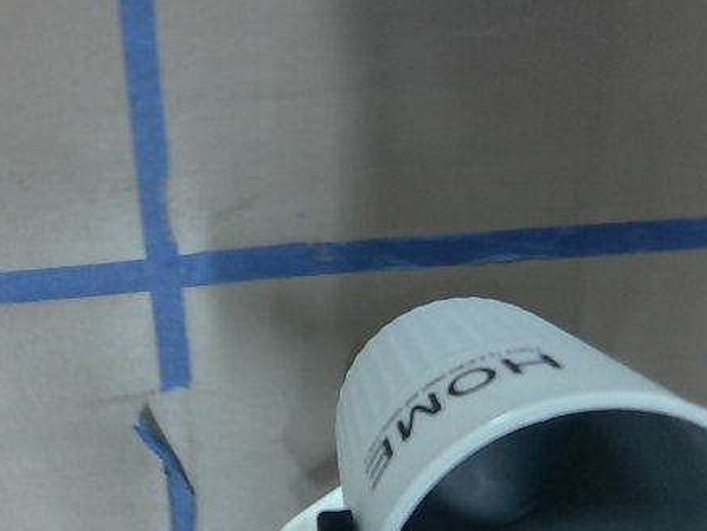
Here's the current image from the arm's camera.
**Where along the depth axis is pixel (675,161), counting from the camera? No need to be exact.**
23 centimetres

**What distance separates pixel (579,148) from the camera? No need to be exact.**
23 centimetres

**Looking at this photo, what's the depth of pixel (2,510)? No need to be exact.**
23 centimetres

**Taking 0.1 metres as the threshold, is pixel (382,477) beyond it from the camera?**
Yes

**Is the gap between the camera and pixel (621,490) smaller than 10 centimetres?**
No

